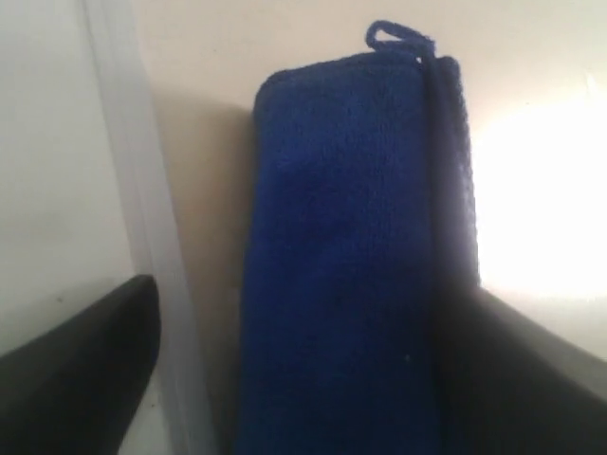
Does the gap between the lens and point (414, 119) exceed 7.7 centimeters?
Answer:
yes
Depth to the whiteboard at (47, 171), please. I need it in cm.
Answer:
The z-distance from the camera to the whiteboard at (47, 171) is 12.4 centimeters.
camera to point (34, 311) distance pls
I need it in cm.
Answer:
The depth of point (34, 311) is 11.7 centimeters.
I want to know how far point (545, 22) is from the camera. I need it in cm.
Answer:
In this image, the depth of point (545, 22) is roughly 41.9 centimeters.
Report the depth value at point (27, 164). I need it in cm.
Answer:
Looking through the camera, point (27, 164) is about 12.1 centimeters away.
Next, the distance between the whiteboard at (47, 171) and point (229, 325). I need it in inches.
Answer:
As the crow flies, the whiteboard at (47, 171) to point (229, 325) is 2.8 inches.
